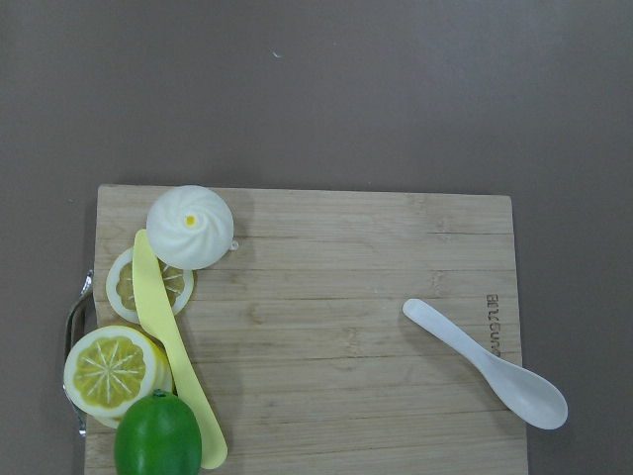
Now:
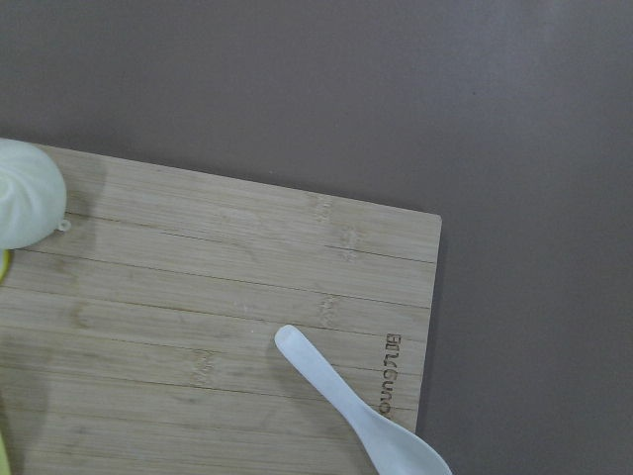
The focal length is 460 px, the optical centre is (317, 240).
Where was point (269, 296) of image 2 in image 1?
[391, 278]
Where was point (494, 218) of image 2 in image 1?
[548, 191]
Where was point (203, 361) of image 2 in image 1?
[351, 336]
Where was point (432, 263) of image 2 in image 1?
[510, 234]
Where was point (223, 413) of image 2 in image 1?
[374, 375]
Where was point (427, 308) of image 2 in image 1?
[513, 270]
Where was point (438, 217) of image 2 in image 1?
[508, 197]
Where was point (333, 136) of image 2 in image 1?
[413, 146]
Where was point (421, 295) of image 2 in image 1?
[507, 260]
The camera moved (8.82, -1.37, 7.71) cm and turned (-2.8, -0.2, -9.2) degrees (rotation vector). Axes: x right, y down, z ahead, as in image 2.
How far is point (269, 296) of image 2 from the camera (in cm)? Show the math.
Same point in image 1: (391, 278)
Lens distortion: small
Corrected for the turn = (391, 278) rotated by (2.8, 0.2, 9.2) degrees = (387, 267)
Parallax in x = 387 - 269 = 118 px
Pixels from centre = 387 - 317 = 70 px
Depth = (focal length × move right - pixels from centre × move ahead) / parallax = (460 × 8.82 - 70 × 7.71) / 118 = (4057.2 - 539.7) / 118 = 3517.5 / 118 = 29.8 cm
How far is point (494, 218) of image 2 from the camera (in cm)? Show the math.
Same point in image 1: (548, 191)
Lens distortion: small
Corrected for the turn = (548, 191) rotated by (2.8, 0.2, 9.2) degrees = (558, 206)
Parallax in x = 558 - 494 = 64 px
Pixels from centre = 558 - 317 = 241 px
Depth = (focal length × move right - pixels from centre × move ahead) / parallax = (460 × 8.82 - 241 × 7.71) / 64 = (4057.2 - 1858.11) / 64 = 2199.09 / 64 = 34.4 cm
